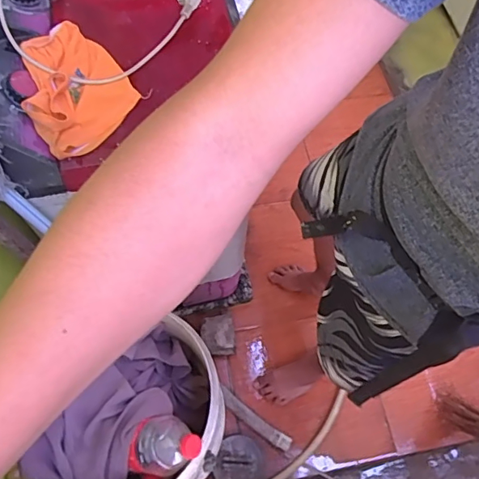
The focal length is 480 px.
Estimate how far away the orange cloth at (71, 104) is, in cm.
73.7
